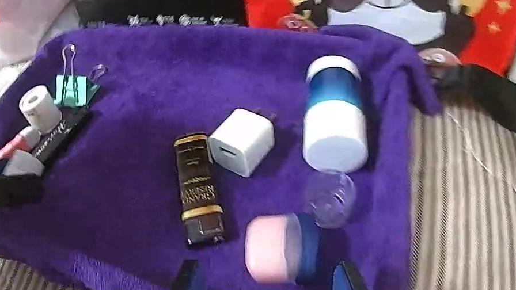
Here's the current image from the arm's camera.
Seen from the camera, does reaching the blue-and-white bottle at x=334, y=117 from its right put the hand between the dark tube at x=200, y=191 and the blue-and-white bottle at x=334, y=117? no
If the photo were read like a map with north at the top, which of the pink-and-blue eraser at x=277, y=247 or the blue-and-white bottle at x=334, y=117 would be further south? the pink-and-blue eraser
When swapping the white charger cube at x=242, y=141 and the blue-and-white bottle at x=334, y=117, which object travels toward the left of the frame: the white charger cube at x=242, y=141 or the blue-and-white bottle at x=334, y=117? the blue-and-white bottle
